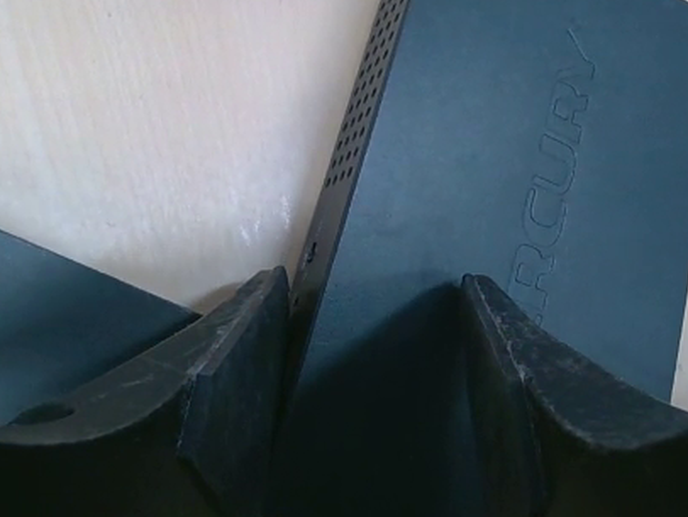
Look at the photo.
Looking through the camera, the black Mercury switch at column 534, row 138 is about 0.15m away.
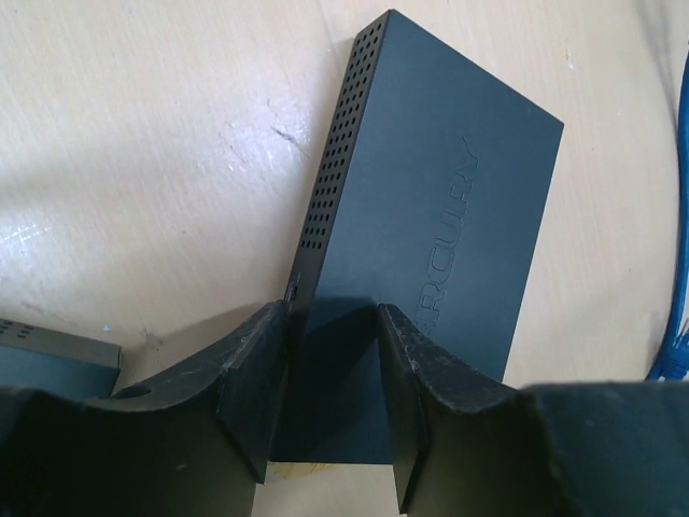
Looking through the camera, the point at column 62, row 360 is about 0.11m away.
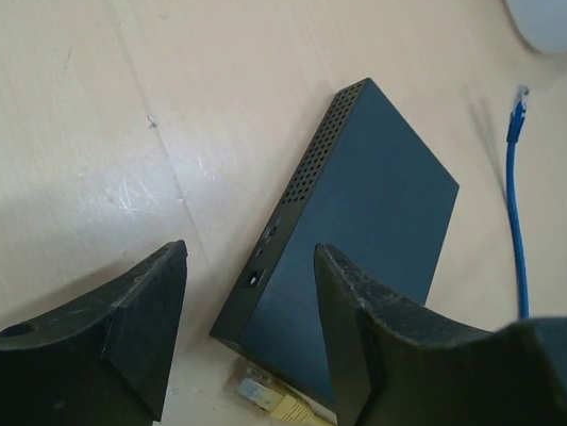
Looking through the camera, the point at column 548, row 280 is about 0.40m away.
